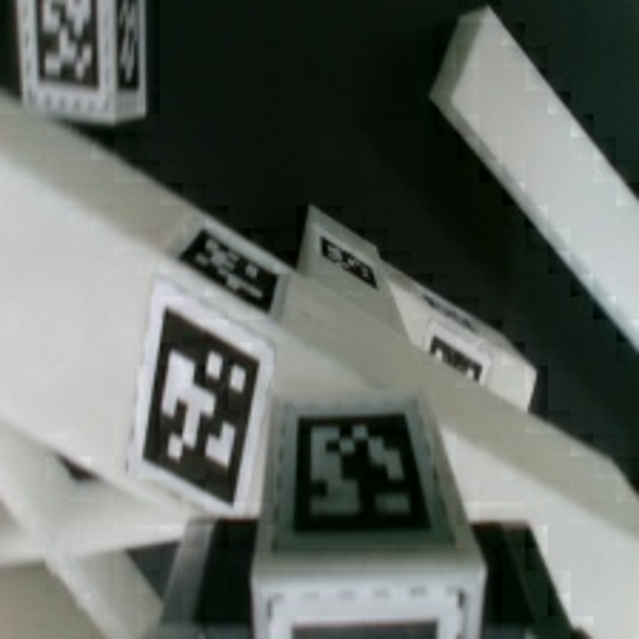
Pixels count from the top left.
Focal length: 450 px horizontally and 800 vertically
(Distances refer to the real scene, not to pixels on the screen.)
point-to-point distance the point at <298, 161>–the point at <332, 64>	2.5 centimeters.
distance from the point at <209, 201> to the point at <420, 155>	8.8 centimeters.
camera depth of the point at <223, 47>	17.7 centimeters.
